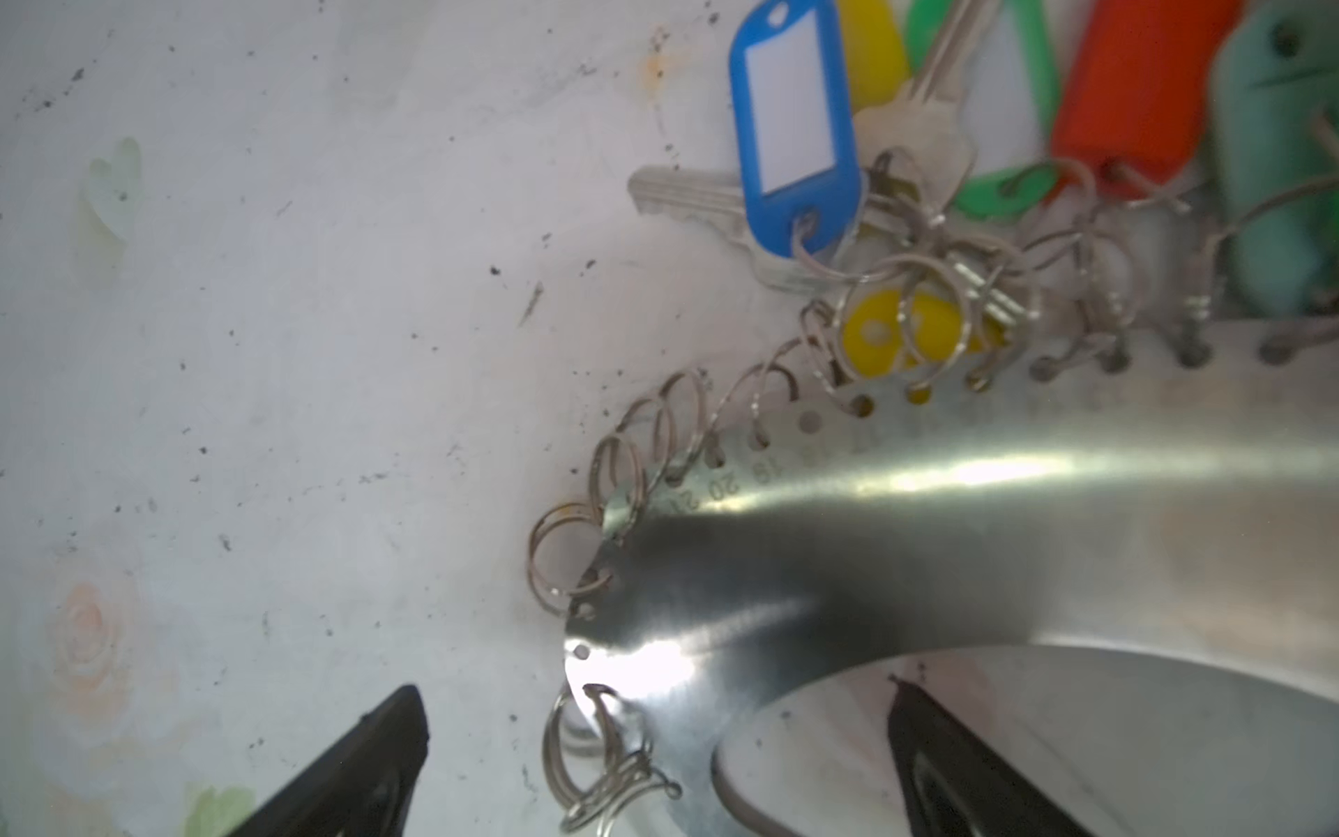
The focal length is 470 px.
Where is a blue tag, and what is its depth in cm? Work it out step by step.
Pixel: (788, 65)
Edges: (737, 134), (850, 118)
Size in pixels = sqrt((850 - 737)^2 + (134 - 118)^2) = 114 px
Physical size: about 2.2 cm
Distance from the camera = focal length * physical size / size in pixels = 470 * 2.2 / 114 = 9.1 cm
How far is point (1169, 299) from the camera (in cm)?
8.5
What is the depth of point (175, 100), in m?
0.16
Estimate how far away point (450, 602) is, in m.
0.13
